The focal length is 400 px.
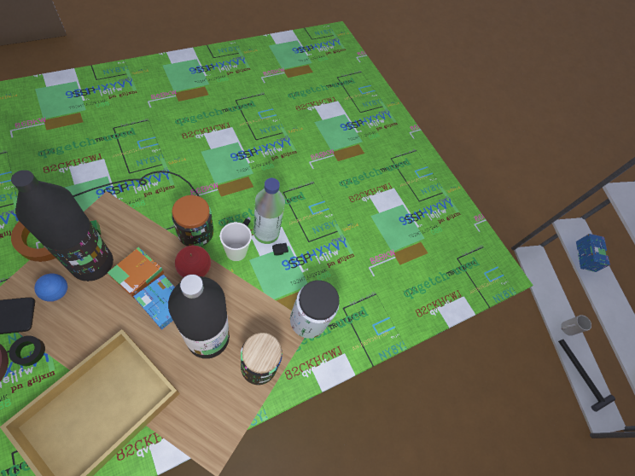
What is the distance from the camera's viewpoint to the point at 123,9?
2350 millimetres

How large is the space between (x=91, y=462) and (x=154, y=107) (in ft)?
2.80

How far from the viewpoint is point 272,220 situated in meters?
0.85

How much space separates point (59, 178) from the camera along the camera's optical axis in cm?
93.7

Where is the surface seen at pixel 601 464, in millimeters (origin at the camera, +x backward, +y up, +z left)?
(-1601, -904, -1130)

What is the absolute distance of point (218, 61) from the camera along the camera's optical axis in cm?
120.4

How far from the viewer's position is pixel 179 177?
99.2cm

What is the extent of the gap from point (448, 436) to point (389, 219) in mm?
1017

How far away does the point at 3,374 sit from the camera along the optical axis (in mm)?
728

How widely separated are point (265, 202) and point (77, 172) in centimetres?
50.4

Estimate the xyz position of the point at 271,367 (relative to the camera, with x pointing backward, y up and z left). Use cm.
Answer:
(-67.9, -22.2, 7.9)

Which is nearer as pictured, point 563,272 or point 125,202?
point 125,202

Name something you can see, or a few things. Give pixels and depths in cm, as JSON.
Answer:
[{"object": "box", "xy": [157, 300], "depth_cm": 81.4}, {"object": "cup", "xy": [235, 240], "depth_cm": 92.1}, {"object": "jar", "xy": [193, 220], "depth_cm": 83.0}]

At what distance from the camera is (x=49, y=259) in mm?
841

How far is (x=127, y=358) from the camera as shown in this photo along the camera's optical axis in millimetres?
778

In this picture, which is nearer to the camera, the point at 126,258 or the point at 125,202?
the point at 126,258

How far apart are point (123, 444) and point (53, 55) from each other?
2.21 metres
